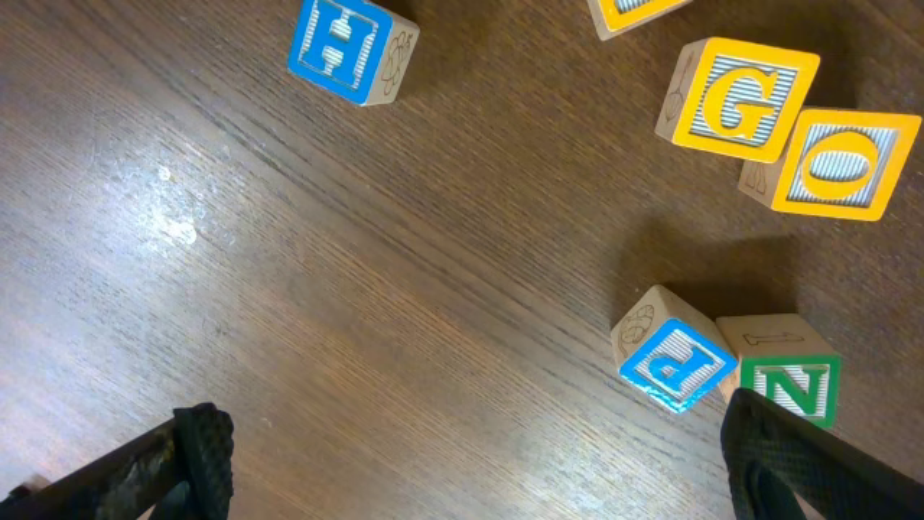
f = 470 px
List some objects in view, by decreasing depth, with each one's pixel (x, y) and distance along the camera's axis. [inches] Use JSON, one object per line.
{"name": "wooden alphabet block", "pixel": [664, 347], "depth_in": 6.5}
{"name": "wooden alphabet block", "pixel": [781, 358], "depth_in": 6.3}
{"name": "wooden alphabet block", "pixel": [358, 51], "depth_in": 6.1}
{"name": "wooden alphabet block", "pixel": [835, 163], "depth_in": 5.3}
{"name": "wooden alphabet block", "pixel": [735, 98], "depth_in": 5.3}

